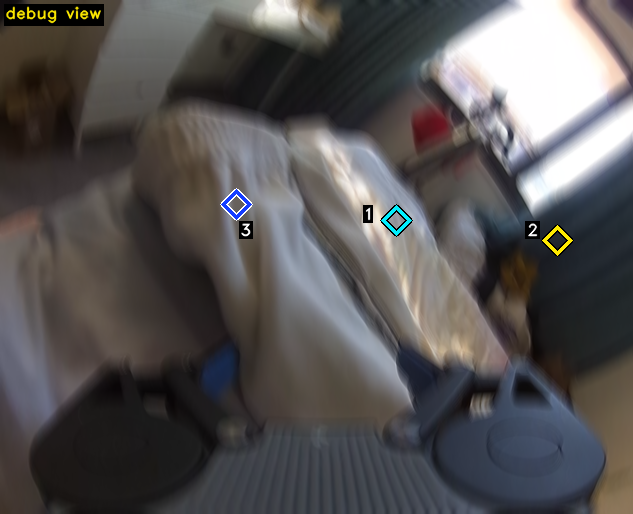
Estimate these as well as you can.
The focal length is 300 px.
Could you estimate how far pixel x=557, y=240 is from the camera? 1.207 meters
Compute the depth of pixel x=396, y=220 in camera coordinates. 0.511 meters
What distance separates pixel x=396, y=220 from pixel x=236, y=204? 0.396 meters
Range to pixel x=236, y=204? 0.166 meters
